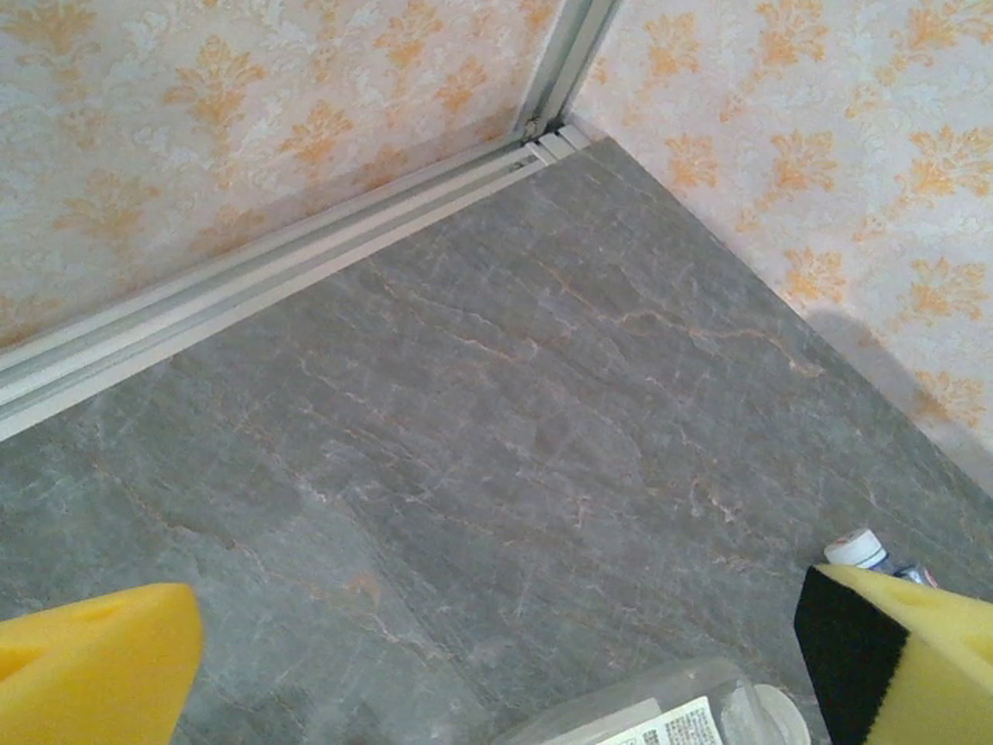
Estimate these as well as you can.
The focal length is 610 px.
Question: By how much, and which way, is the white printed label off to the side of the gripper (metres)? Leave out the unit. Positive means left.
Answer: -0.095

Question: Approach-axis distance from fingertips to the white printed label, please. In metres, please. Leave out the unit.
Answer: 0.122

Question: you need to point at the white printed label - up or down in your camera picture?
Answer: down

